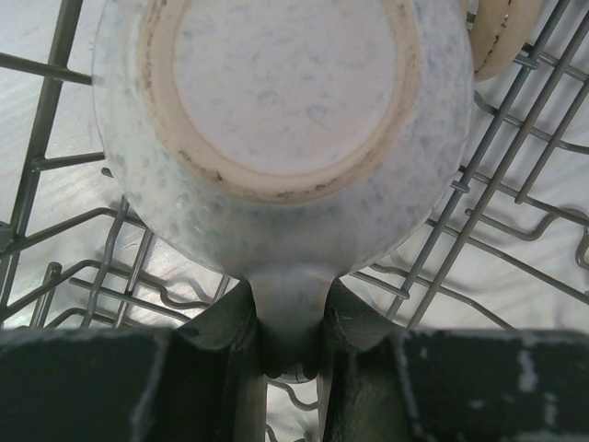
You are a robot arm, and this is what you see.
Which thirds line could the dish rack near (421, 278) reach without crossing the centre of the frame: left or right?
right

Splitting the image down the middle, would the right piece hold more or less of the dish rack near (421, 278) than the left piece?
more

